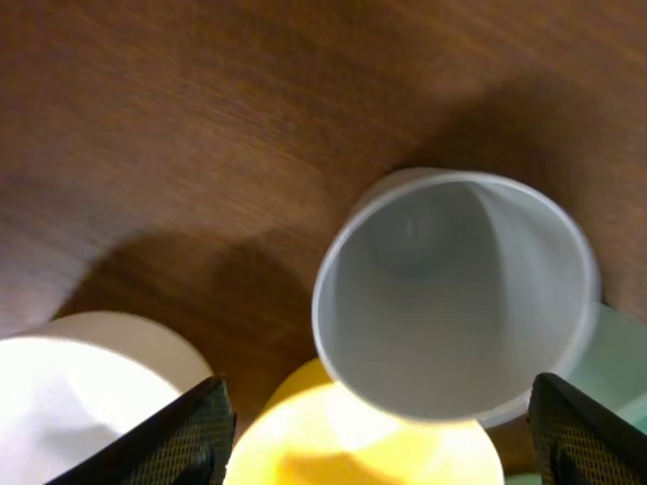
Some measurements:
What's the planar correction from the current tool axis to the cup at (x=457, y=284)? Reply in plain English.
Aligning the claw with the cup at (x=457, y=284) in the tool frame takes 3.1 centimeters to the right and 2.6 centimeters down.
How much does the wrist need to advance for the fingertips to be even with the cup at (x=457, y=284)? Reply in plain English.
Along the gripper's pointing direction, the cup at (x=457, y=284) lies ahead of the fingertips by 8.9 centimeters.
